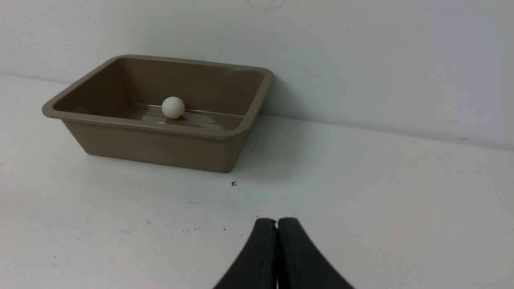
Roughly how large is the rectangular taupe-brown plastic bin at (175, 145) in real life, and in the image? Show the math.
Real size ≈ 30.9 cm
Edge pixels: (51, 99), (253, 121)
Size in the image = sqrt((253 - 51)^2 + (121 - 99)^2) = 203 px
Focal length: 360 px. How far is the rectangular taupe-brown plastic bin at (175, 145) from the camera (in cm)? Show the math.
Depth = focal length * real size / size in the image = 360 * 30.9 / 203 = 54.8 cm
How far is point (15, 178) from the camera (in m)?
0.536
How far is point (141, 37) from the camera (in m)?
0.675
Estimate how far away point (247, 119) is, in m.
0.504
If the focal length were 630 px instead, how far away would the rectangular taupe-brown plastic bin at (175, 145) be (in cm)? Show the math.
Depth = focal length * real size / size in the image = 630 * 30.9 / 203 = 95.9 cm
